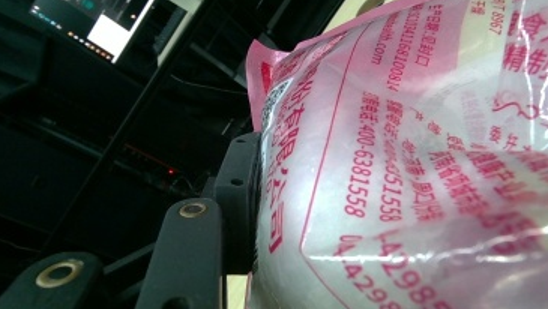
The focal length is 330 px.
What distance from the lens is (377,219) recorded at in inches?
2.50

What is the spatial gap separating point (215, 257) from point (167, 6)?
1.704 m

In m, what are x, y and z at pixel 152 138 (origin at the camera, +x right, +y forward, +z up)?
(-0.661, 1.802, 0.085)

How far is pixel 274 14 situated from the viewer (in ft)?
3.932

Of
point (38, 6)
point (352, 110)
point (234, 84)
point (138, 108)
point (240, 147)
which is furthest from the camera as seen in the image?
point (234, 84)

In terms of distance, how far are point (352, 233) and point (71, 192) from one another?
1.737 metres

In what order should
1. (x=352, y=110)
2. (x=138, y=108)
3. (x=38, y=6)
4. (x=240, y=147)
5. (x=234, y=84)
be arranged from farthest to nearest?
(x=234, y=84), (x=38, y=6), (x=138, y=108), (x=240, y=147), (x=352, y=110)

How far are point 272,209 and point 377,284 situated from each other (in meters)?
0.030

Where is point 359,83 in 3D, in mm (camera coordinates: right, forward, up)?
(24, 91, 20)

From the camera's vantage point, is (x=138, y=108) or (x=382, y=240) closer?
(x=382, y=240)

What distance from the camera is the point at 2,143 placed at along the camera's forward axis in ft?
4.566

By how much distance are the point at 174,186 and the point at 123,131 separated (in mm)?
871

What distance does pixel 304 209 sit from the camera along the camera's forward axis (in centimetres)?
7.2

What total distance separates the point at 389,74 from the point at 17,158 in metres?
1.744

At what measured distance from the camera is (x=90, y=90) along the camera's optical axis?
5.610 feet

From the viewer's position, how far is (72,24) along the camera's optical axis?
148.8 centimetres

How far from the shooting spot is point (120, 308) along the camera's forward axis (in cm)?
6.5

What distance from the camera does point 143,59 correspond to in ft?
5.350

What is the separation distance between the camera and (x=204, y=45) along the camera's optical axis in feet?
5.064

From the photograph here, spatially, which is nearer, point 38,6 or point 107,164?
point 107,164

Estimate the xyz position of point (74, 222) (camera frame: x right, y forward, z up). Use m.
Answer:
(-0.698, 1.156, -0.240)

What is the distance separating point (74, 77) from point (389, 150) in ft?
6.352

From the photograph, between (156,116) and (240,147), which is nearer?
(240,147)
